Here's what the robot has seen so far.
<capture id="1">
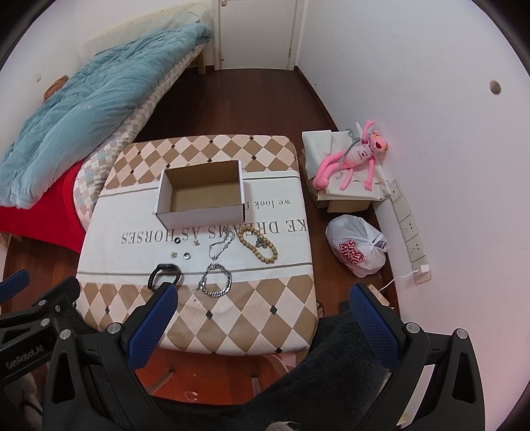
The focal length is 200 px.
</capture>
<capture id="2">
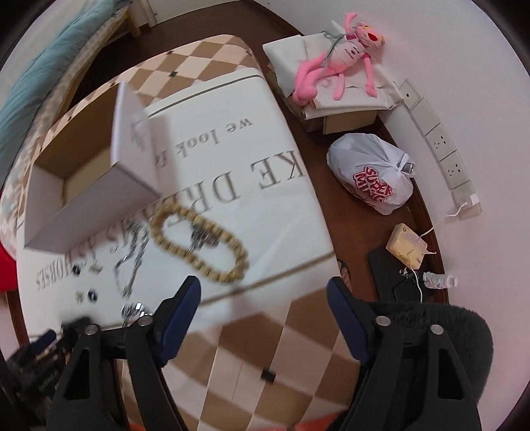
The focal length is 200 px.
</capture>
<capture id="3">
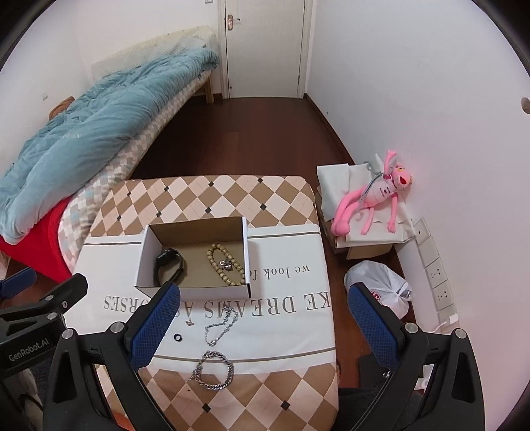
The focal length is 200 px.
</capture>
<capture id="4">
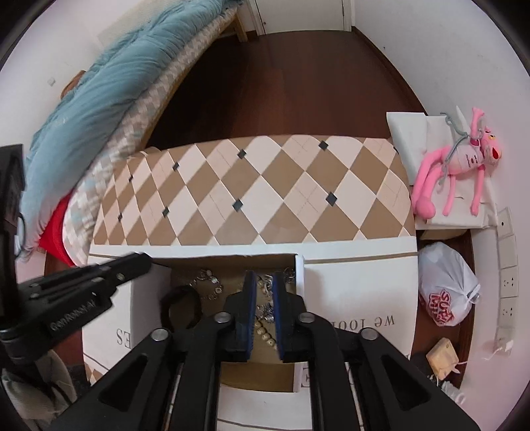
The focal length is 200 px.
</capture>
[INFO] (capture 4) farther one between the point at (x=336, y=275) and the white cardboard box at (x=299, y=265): the point at (x=336, y=275)
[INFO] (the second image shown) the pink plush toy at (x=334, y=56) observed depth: 46.5 cm
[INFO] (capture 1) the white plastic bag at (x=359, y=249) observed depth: 71.8 cm
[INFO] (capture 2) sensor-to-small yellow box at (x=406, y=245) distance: 51.1 cm
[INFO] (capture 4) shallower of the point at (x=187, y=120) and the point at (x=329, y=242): the point at (x=329, y=242)
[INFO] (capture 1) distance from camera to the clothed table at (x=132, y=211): 43.9 cm
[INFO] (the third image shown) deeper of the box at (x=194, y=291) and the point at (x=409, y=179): the point at (x=409, y=179)
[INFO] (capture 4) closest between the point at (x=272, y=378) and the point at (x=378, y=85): the point at (x=272, y=378)
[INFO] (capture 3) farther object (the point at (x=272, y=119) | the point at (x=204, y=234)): the point at (x=272, y=119)
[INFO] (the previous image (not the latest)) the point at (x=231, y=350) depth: 27.6 cm
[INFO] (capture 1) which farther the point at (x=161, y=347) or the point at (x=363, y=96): the point at (x=363, y=96)
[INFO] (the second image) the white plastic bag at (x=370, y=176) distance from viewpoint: 47.3 cm
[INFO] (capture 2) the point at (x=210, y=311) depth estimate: 15.9 cm
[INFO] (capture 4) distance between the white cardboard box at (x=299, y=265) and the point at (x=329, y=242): 8.6 cm
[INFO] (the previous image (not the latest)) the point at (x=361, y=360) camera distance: 59.0 cm
